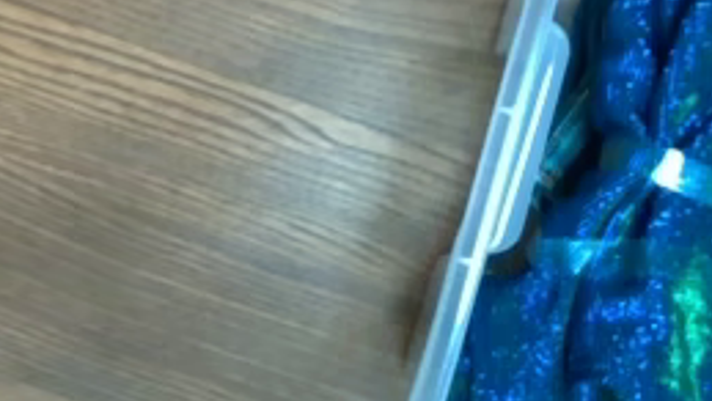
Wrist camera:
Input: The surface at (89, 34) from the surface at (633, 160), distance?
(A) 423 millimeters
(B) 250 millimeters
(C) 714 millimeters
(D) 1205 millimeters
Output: B
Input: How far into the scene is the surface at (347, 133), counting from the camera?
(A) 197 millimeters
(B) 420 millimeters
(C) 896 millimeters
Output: B
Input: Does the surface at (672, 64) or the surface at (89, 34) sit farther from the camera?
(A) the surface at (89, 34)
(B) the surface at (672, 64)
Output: A
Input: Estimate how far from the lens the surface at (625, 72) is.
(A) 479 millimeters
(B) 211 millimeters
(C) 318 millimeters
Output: C
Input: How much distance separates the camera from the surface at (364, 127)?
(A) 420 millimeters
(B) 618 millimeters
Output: A
